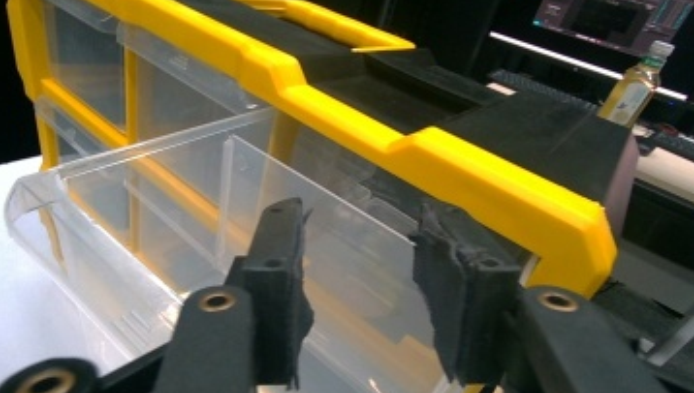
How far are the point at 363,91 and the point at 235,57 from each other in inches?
2.33

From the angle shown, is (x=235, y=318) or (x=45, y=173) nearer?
(x=235, y=318)

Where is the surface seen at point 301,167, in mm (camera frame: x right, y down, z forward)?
(-22, -14, 202)

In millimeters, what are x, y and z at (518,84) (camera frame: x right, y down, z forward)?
(588, -387, 1487)

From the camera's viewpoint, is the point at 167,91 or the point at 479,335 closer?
the point at 479,335

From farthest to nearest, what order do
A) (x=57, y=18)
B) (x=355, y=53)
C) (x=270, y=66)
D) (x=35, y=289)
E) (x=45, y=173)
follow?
1. (x=35, y=289)
2. (x=57, y=18)
3. (x=355, y=53)
4. (x=270, y=66)
5. (x=45, y=173)

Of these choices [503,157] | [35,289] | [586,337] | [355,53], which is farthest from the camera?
[35,289]

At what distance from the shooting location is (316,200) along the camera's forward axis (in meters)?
0.155

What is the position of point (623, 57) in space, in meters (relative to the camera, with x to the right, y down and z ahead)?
(0.849, -0.430, 1.346)

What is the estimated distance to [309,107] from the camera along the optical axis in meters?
0.168

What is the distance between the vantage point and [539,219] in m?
0.128

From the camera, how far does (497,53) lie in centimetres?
153.4

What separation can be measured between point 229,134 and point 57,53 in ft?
0.772

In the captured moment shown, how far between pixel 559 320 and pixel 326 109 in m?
0.121

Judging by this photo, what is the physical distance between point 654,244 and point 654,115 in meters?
0.550

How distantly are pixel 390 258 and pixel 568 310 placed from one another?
8.2 centimetres

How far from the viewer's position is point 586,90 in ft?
4.855

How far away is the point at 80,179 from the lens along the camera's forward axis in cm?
11.9

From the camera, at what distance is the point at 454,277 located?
3.20 inches

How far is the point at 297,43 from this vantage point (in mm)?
206

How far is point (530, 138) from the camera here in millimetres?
171

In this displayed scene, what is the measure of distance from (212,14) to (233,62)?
45mm

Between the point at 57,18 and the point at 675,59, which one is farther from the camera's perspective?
the point at 675,59
